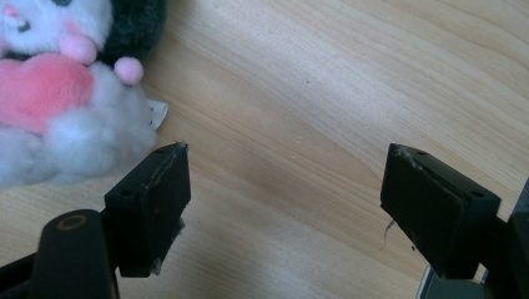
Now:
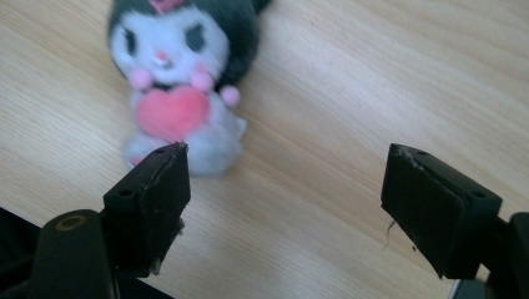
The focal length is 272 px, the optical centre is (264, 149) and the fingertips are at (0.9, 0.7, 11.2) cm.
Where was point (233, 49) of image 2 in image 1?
[119, 2]
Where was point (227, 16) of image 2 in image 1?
out of view
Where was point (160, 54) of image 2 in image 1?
[10, 9]
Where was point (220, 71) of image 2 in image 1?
[102, 33]
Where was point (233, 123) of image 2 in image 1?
[140, 107]
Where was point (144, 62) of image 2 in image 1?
out of view
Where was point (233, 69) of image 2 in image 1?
[125, 31]
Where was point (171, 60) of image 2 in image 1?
[27, 18]
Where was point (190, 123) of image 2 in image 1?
[55, 104]
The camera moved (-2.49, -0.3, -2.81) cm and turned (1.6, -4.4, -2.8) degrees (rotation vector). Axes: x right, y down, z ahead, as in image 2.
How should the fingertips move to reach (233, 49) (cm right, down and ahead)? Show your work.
Match in image 1: (119, 2)
Lens distortion: small
With the camera's turn undone = (119, 2) rotated by (-1.6, 4.4, 2.8) degrees = (153, 11)
Parallax in x = 153 - 233 = -80 px
Pixels from centre = 153 - 264 = -111 px
Depth = (focal length * move right - pixels from centre * move ahead) / parallax = (272 * (-2.49) - (-111) * (-2.81)) / (-80) = (-677.28 - 311.91) / (-80) = -989.19 / (-80) = 12.4 cm
Right of the camera = (x - centre x) * depth / focal length = (233 - 264) * 12.4 / 272 = -1.4 cm
Down from the camera = (y - centre y) * depth / focal length = (49 - 149) * 12.4 / 272 = -4.6 cm
From the fingertips = (right, down, depth) - fingertips = (-1.4, -4.6, 12.4) - (0.9, 0.7, 11.2) = (-2.3, -5.3, 1.2) cm
If I closed now, would that point be between the fingertips? no
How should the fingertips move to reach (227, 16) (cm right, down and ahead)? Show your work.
Match in image 1: out of view, so can't triangulate
Depth by eye ≈ 11.8 cm
Right of the camera = (x - centre x) * depth / focal length = (227 - 264) * 11.8 / 272 = -1.6 cm
Down from the camera = (y - centre y) * depth / focal length = (16 - 149) * 11.8 / 272 = -5.8 cm
From the fingertips = (right, down, depth) - fingertips = (-1.6, -5.8, 11.8) - (0.9, 0.7, 11.2) = (-2.5, -6.5, 0.6) cm
If I closed now, would that point be between the fingertips? no
